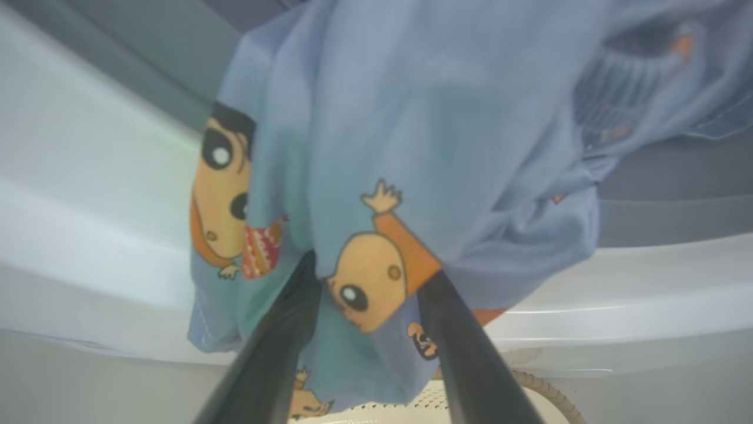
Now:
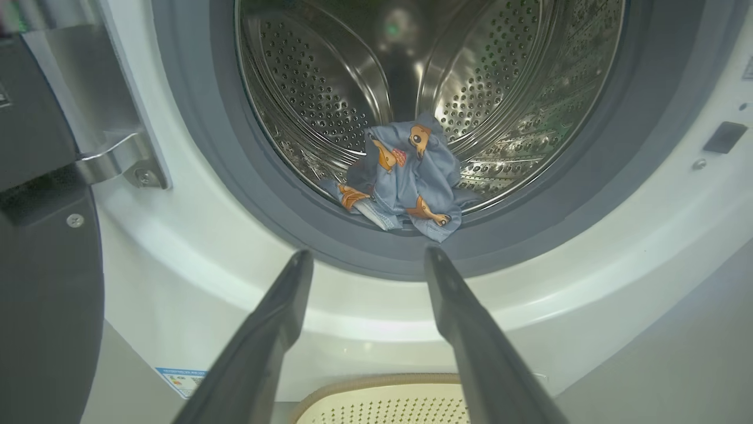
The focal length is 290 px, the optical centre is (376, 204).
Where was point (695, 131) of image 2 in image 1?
out of view
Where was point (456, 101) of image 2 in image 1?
out of view
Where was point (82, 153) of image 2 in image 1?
out of view
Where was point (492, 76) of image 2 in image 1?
out of view
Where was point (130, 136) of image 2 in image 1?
out of view
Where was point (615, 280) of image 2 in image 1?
out of view
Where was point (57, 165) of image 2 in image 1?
out of view
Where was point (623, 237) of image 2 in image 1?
out of view
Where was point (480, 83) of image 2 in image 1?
out of view
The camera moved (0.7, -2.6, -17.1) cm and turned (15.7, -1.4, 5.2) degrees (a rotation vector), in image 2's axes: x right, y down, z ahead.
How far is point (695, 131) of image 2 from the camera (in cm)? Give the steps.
Match in image 1: out of view, so can't triangulate
Depth ≈ 18.0 cm
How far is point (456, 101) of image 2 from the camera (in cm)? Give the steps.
Match in image 1: out of view, so can't triangulate
Depth ≈ 49.2 cm
